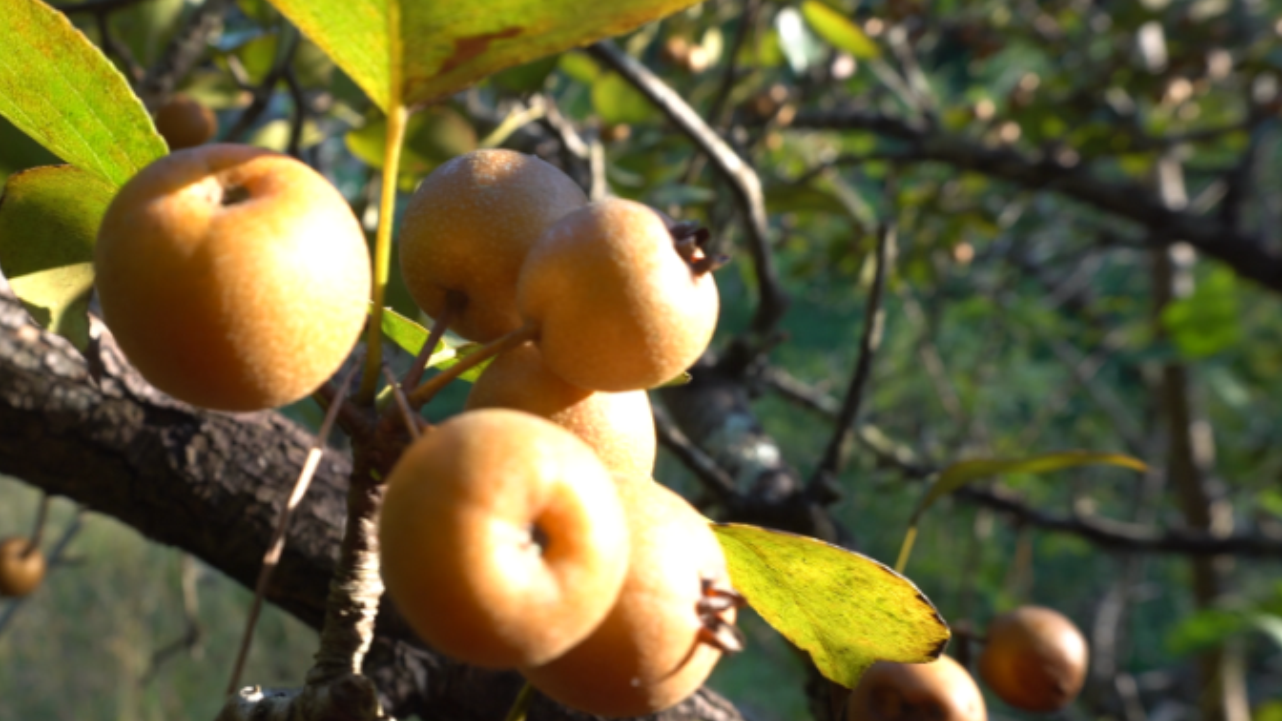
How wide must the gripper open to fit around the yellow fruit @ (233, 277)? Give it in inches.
Around 0.8 inches across.
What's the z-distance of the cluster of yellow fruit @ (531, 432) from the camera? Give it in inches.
It's 3.7 inches away.
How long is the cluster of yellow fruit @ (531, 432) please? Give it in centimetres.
About 5.8 centimetres.
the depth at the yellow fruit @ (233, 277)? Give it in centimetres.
Maybe 9.6 centimetres.
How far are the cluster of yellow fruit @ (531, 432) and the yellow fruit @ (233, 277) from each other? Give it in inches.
1.0 inches
